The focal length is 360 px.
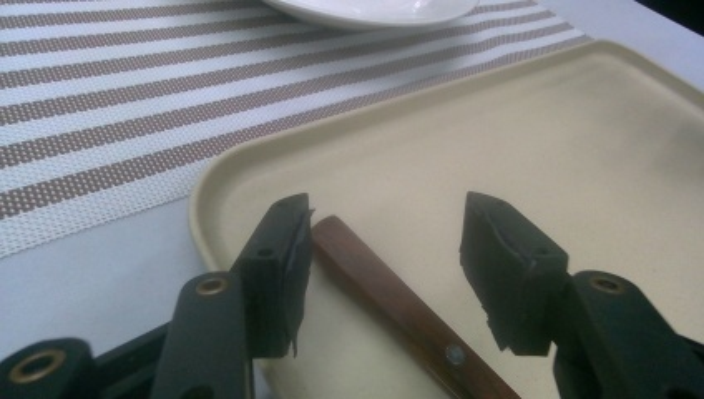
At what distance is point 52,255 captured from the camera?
4.34 inches

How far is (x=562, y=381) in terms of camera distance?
6.7 centimetres

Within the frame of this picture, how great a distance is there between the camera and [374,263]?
0.396 feet

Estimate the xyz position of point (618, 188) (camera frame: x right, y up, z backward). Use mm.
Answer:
(148, 6, -196)

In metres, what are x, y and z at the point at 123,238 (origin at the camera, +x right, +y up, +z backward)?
(-0.075, -0.013, -0.119)

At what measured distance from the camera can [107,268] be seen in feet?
0.366

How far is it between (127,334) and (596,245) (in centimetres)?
18.9

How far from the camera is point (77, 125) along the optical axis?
0.142 metres

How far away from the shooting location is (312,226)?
124mm

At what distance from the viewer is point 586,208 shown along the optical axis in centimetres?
17.9

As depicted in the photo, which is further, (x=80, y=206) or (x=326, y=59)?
(x=326, y=59)

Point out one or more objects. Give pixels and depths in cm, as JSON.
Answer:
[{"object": "handle", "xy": [399, 313], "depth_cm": 11.2}]

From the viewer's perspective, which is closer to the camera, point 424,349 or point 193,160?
point 424,349

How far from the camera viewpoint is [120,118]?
149 millimetres

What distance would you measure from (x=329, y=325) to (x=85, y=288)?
74 millimetres

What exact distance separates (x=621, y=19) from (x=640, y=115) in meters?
0.216

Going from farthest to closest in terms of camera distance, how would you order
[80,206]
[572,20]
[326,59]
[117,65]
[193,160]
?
[572,20]
[326,59]
[117,65]
[193,160]
[80,206]

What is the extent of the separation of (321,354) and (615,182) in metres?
0.190
